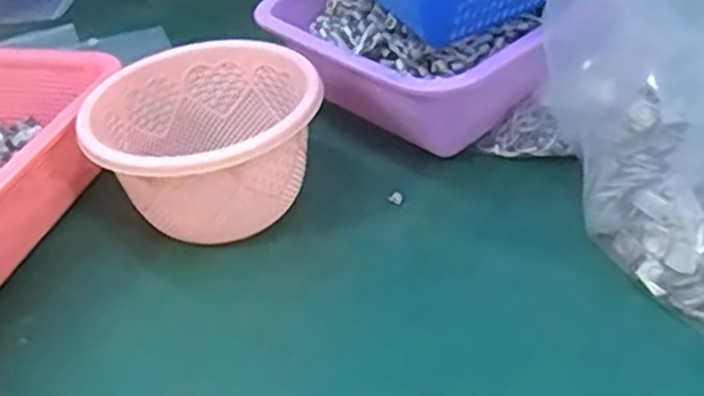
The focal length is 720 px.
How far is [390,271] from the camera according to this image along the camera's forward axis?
1.447ft

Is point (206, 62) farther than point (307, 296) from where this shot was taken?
Yes

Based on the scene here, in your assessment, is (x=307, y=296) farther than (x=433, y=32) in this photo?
No

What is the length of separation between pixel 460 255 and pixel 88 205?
0.898ft

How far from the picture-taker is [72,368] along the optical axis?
1.347 ft

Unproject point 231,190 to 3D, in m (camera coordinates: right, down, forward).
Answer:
(-0.071, -0.004, 0.428)

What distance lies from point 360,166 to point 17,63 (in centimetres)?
27.5

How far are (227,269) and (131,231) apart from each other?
8.1 cm

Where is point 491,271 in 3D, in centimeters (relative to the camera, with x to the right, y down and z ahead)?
(8.3, 4.4, 43.0)

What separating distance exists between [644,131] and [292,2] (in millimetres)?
291

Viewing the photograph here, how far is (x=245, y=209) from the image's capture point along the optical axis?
0.451 metres

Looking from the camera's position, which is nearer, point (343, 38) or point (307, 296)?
point (307, 296)

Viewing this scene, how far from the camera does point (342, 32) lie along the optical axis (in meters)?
0.546

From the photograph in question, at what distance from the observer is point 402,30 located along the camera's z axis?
0.530m

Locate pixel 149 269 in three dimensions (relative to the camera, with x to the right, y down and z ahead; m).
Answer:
(-0.129, 0.045, 0.460)

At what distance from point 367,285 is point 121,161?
6.33 inches

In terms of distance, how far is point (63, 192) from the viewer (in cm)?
49.7

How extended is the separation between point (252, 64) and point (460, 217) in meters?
0.183

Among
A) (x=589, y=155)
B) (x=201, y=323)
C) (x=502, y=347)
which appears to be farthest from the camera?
(x=589, y=155)

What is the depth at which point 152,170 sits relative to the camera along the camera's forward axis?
409mm

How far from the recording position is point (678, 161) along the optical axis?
17.32 inches

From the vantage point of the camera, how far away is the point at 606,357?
0.371 m

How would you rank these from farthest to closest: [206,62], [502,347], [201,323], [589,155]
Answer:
[206,62] → [589,155] → [201,323] → [502,347]
